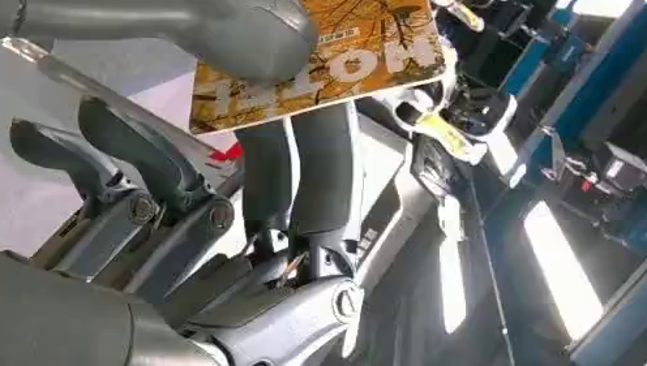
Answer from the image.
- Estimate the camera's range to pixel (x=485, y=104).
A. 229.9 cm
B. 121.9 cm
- A
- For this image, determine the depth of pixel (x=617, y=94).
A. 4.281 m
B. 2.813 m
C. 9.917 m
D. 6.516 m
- A
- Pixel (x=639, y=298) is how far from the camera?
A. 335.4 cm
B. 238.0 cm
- B
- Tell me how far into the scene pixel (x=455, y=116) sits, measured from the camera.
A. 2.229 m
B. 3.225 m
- A
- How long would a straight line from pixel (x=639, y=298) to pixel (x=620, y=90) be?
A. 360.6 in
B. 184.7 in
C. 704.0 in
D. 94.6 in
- D
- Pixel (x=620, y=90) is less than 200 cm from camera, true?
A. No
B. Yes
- A
